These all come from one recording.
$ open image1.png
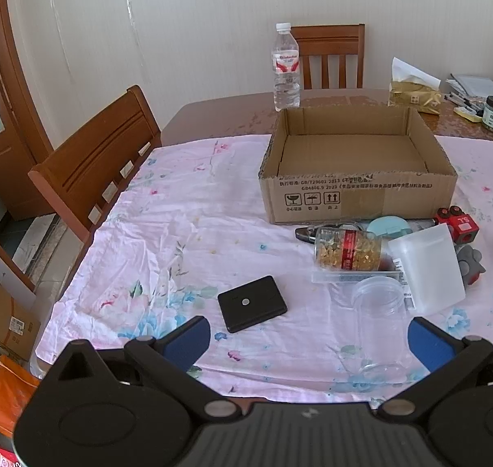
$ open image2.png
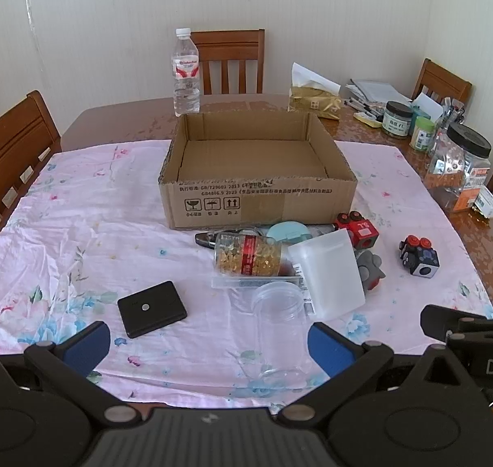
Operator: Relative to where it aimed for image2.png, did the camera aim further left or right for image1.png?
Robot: Left.
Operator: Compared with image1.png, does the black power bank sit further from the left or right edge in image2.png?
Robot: Right.
